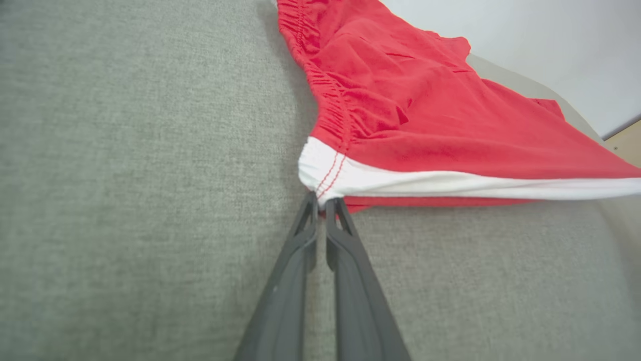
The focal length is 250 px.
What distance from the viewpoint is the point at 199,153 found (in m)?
0.104

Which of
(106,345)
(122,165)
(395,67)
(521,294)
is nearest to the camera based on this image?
(106,345)

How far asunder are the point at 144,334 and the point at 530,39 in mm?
843

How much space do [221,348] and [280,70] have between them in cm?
14.0

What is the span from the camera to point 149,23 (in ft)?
0.448

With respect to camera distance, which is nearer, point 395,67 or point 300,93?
point 300,93

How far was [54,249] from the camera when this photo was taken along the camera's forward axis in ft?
0.239

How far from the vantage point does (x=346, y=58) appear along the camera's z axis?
0.150m

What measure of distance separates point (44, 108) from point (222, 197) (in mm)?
79

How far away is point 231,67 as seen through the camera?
5.39 inches

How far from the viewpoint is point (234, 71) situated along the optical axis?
5.35 inches

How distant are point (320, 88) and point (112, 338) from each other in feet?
0.425

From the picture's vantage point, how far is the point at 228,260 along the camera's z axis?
0.291 feet

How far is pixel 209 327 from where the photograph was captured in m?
0.078

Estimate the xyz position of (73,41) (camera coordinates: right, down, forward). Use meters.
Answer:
(-0.119, -0.064, 0.113)

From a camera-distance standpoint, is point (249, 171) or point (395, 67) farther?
point (395, 67)

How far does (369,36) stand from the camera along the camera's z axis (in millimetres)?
186

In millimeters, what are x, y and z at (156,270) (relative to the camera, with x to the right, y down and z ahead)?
(-53, 33, 80)

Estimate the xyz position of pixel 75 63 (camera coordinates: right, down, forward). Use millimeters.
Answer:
(-111, -50, 107)

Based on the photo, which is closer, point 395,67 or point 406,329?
point 406,329

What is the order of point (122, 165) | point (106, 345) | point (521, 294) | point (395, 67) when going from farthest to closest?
point (395, 67)
point (521, 294)
point (122, 165)
point (106, 345)

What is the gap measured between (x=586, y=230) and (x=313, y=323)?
0.237 m

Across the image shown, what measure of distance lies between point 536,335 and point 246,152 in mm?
177
